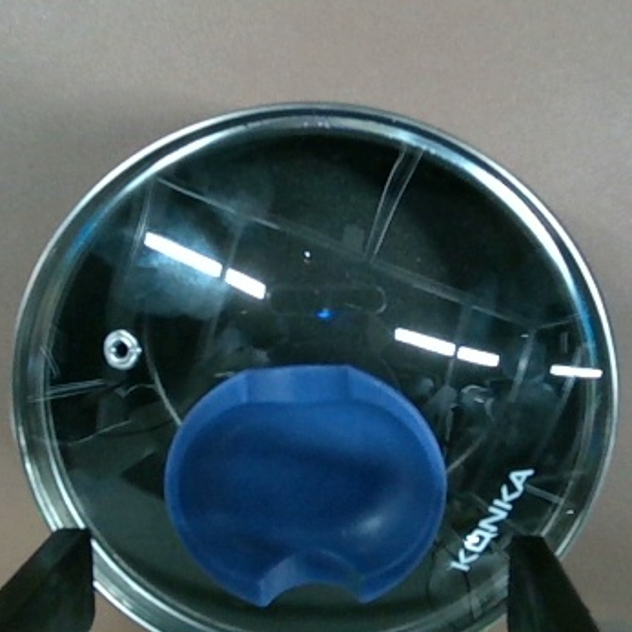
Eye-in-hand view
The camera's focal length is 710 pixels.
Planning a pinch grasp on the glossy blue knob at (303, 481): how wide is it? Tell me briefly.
Something like 6.4 cm.
